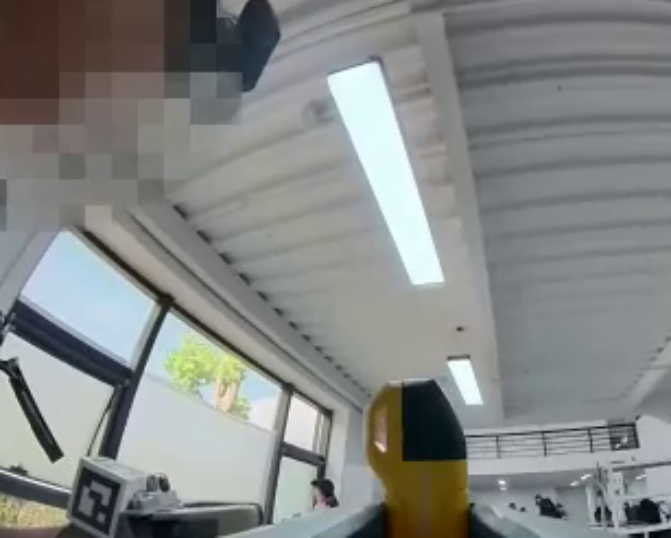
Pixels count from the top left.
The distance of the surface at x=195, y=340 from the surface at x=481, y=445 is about six hundred sixty-seven centimetres.
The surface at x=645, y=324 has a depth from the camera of two hundred thirteen centimetres.
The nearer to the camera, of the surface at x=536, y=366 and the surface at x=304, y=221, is the surface at x=304, y=221.
